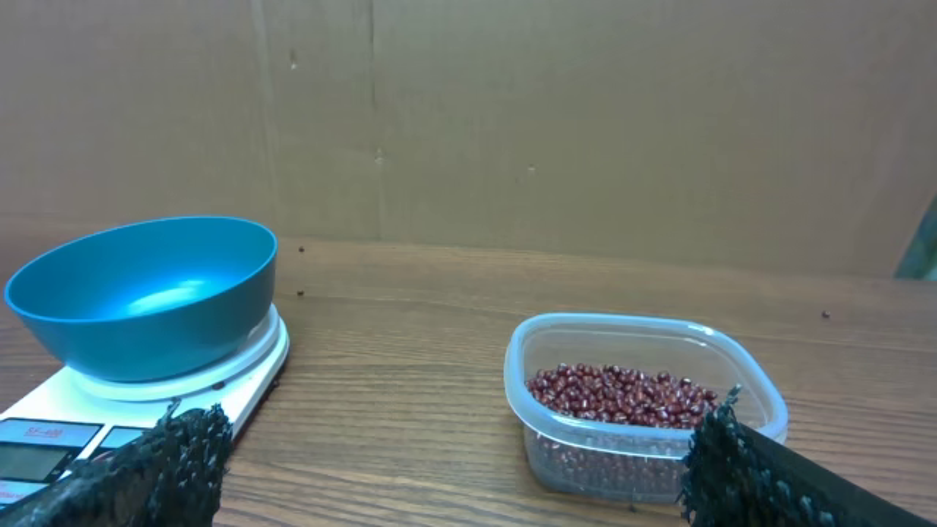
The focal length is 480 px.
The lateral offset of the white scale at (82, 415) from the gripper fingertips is 253 millimeters left.
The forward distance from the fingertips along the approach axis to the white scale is 167 millimeters.
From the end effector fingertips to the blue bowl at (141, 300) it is 405 millimeters.
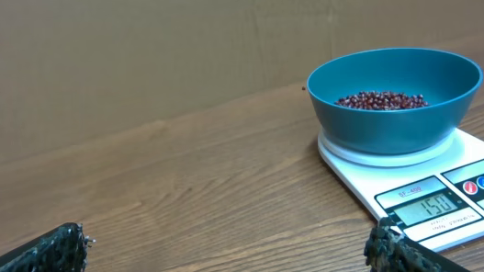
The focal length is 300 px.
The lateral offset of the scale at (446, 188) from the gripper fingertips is 203 millimeters right.
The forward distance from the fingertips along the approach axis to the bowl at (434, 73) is 275 millimeters.
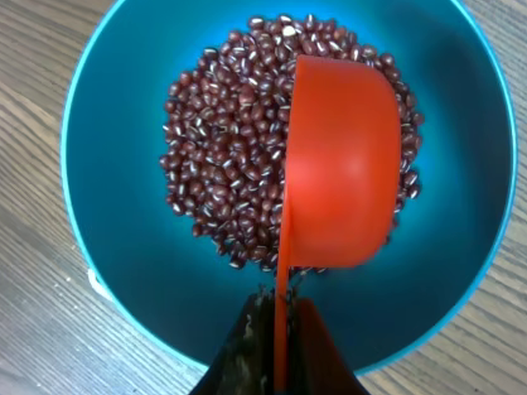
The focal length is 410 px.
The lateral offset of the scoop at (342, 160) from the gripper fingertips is 12 millimeters right.
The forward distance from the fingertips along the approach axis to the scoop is 17 millimeters.
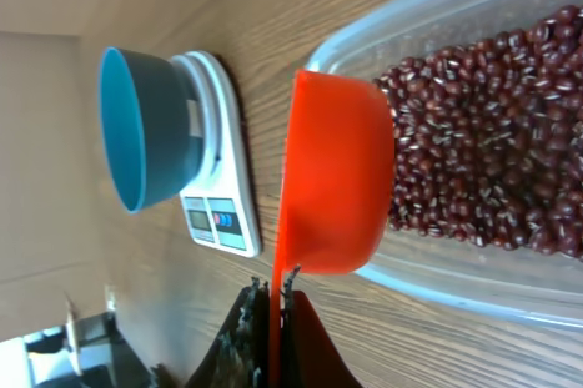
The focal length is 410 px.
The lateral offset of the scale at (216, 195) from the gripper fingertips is 73 millimeters left.
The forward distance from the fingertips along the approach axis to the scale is 304 millimeters.
